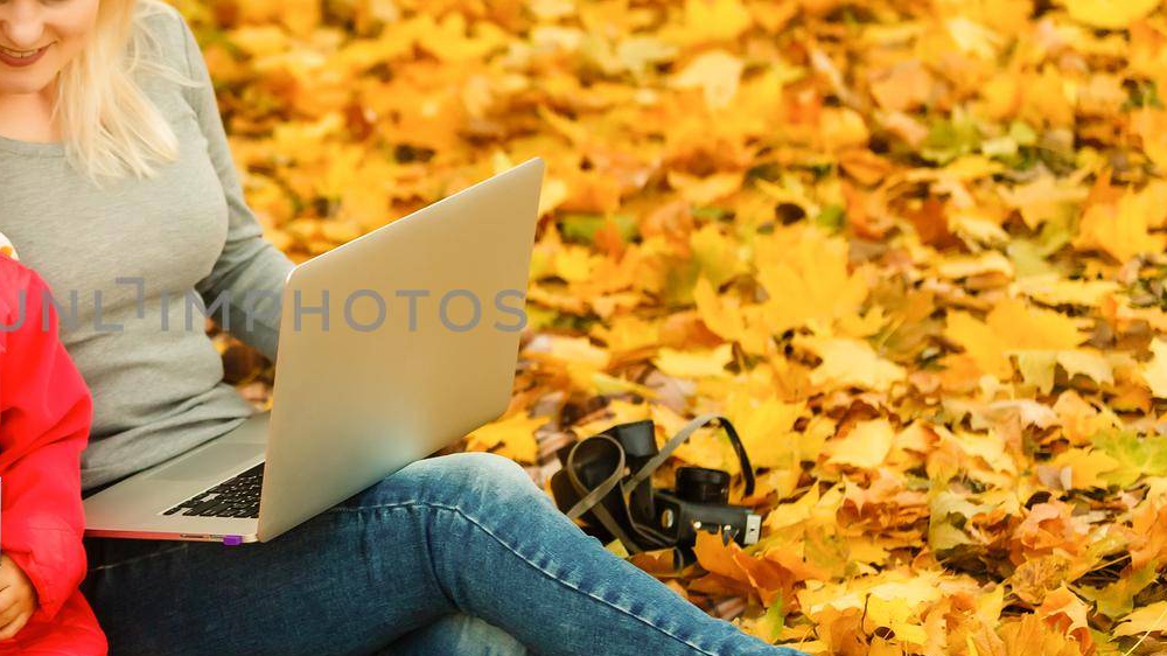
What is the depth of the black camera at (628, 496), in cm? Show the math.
Endpoints: (550, 485), (755, 485)
True size ≈ 30.5 cm
Apparent size = 755 − 550 = 205 px
Focal length ≈ 3540 px
Depth = focal length × true size ÷ apparent size = 3540 × 30.5 ÷ 205 = 526.7 cm
